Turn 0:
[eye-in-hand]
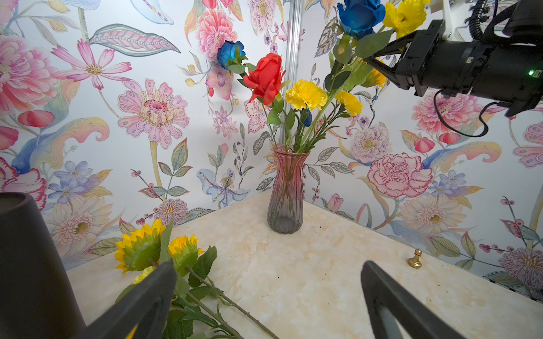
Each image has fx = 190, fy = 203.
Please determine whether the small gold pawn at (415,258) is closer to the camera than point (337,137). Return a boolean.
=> True
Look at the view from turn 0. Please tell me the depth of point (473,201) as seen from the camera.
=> 47.4 cm
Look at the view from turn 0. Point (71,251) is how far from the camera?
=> 38.8 cm
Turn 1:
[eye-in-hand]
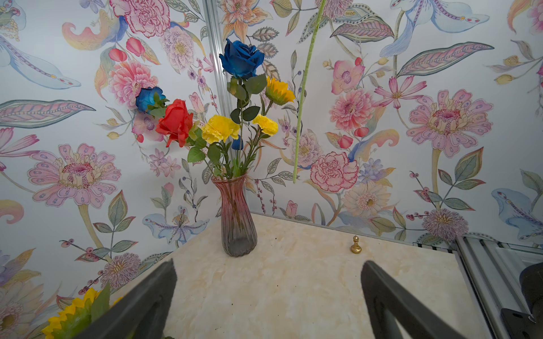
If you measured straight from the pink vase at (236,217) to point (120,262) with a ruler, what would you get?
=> 32.6 cm
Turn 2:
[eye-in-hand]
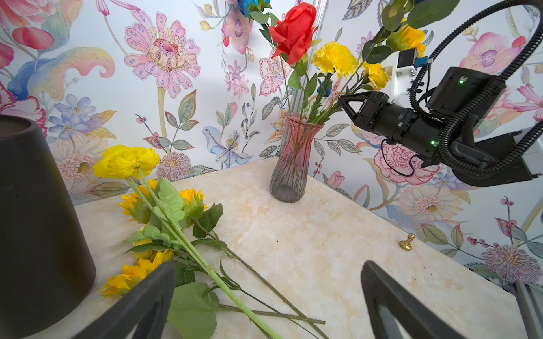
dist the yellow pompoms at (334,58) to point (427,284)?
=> 45.1 cm
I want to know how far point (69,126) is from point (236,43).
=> 40.1 cm
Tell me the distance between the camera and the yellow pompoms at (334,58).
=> 31.4 cm
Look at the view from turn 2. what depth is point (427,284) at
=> 38.5 cm
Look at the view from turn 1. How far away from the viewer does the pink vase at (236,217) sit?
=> 51.7 cm
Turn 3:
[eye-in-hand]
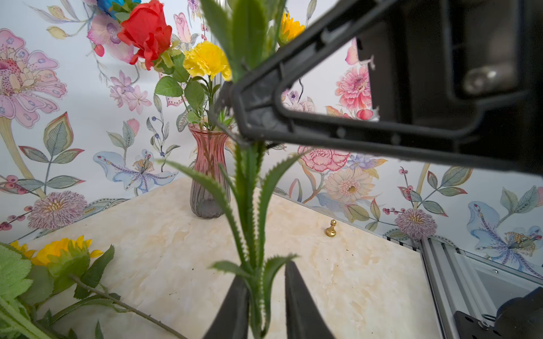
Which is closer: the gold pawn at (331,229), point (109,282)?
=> Point (109,282)
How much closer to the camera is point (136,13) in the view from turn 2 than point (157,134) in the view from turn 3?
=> 22.3 cm
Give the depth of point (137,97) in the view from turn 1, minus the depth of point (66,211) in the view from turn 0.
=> 12.8 cm
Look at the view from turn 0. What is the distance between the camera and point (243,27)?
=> 57.2 cm
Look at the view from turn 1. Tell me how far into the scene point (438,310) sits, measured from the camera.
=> 33.6 cm
